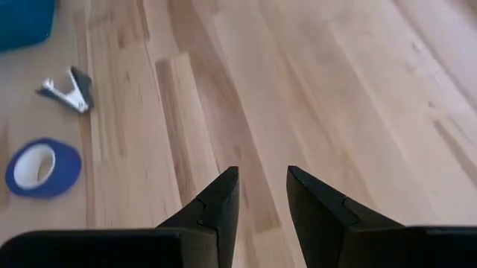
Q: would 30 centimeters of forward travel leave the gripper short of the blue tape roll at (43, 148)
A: nope
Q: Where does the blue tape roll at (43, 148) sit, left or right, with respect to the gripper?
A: For the blue tape roll at (43, 148), it's left.
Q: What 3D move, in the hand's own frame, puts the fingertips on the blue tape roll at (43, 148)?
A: Move the gripper 22.2 centimeters to the left, 4.7 centimeters down and 13.5 centimeters forward.
